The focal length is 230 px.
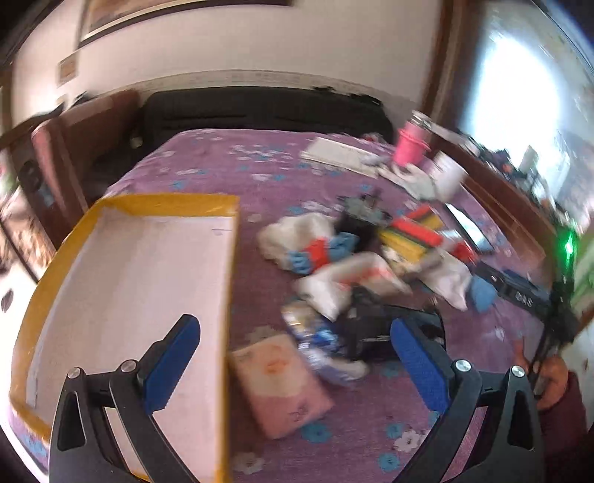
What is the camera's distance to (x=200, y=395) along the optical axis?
14.8 centimetres

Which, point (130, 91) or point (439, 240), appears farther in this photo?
point (130, 91)

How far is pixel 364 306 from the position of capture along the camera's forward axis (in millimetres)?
177

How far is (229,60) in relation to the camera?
3.915ft

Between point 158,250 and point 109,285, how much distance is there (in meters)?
0.079

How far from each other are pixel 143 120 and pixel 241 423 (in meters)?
1.831

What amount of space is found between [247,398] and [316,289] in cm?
11.6

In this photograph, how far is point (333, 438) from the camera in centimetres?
13.7

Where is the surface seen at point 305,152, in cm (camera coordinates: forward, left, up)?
(55.2, -2.6, 25.1)

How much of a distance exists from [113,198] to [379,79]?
1.949 meters

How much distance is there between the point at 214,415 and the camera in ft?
0.453

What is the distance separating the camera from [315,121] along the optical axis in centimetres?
139.7

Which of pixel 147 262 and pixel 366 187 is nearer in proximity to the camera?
pixel 147 262

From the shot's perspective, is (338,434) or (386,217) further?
(386,217)

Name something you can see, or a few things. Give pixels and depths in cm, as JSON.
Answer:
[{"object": "yellow cardboard box", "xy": [123, 282], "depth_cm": 20.6}, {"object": "pink tissue pack", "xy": [282, 389], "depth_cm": 14.7}, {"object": "black pouch", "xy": [374, 330], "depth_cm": 16.3}]

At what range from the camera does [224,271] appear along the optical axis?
246mm

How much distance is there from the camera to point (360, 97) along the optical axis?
4.614 feet

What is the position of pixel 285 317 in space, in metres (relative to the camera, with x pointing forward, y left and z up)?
(0.217, 0.010, -0.066)
